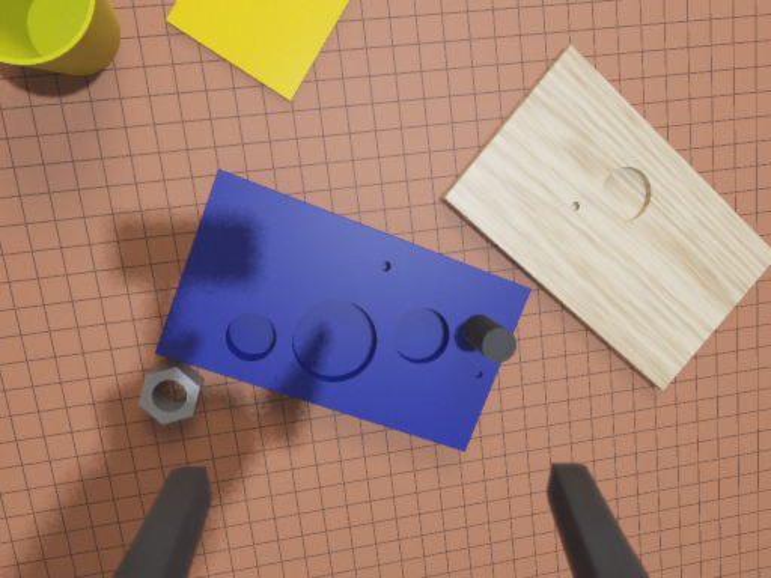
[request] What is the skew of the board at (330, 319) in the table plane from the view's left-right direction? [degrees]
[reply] 21 deg
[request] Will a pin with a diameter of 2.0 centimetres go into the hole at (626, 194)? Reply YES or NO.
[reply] YES
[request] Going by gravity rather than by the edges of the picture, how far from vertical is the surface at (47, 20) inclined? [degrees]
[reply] 90 deg
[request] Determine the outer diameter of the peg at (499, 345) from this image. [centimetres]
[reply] 2.0 centimetres
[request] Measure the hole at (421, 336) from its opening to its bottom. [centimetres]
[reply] 1.2 centimetres
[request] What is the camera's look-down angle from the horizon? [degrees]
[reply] 79 deg
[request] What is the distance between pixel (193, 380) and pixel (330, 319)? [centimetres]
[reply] 9.0 centimetres
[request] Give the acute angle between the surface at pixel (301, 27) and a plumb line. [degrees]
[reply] 90 deg
